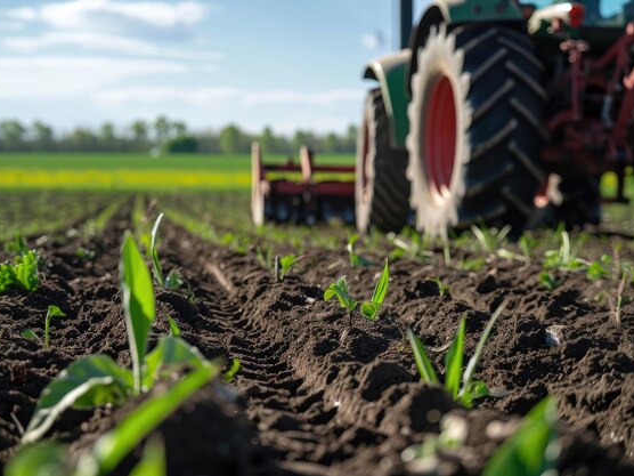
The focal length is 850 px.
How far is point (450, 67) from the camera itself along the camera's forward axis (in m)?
5.62

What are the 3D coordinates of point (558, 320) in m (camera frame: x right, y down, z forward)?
(0.96, 0.33, 3.40)

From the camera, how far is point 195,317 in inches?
132

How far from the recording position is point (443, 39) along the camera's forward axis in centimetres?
580

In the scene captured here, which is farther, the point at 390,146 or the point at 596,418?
the point at 390,146

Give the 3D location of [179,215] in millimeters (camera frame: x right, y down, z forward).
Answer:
(-2105, -349, 12929)

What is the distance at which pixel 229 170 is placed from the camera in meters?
42.2

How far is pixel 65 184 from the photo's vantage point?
94.6ft

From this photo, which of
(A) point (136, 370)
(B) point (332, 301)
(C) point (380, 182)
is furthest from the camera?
(C) point (380, 182)

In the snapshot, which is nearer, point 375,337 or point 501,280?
point 375,337

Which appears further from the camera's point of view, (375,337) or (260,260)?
(260,260)

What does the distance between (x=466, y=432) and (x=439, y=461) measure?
7.9 inches

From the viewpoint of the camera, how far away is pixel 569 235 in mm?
6752

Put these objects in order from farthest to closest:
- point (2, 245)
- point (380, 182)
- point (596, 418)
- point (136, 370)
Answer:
point (380, 182)
point (2, 245)
point (596, 418)
point (136, 370)

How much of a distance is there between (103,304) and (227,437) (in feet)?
7.61

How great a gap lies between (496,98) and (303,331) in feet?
9.28

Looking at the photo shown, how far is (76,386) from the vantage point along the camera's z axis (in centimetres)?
184

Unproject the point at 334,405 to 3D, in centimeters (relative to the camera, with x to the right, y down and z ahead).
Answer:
(5, 45, 226)

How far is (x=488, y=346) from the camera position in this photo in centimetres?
293

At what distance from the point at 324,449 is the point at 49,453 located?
63cm

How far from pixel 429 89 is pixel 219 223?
4843 mm

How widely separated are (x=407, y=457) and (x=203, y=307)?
249 centimetres

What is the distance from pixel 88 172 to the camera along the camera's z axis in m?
36.9
